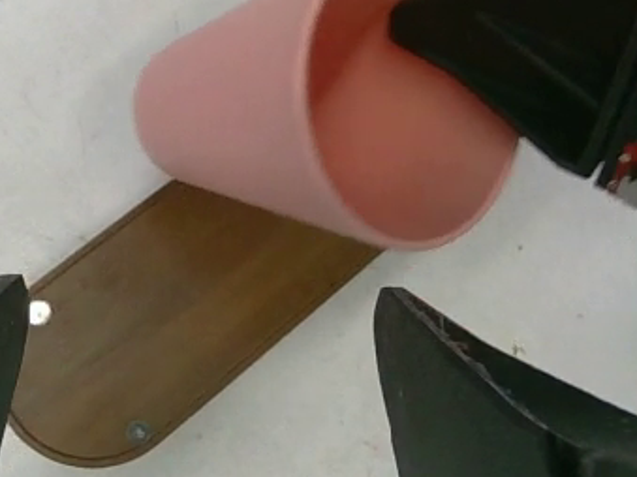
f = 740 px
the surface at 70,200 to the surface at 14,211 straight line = 3.1 cm.
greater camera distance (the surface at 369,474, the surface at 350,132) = The surface at 369,474.
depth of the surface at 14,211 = 38.4 cm.
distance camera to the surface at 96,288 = 36.4 cm.
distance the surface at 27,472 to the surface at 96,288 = 10.1 cm.
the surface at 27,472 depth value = 36.2 cm.
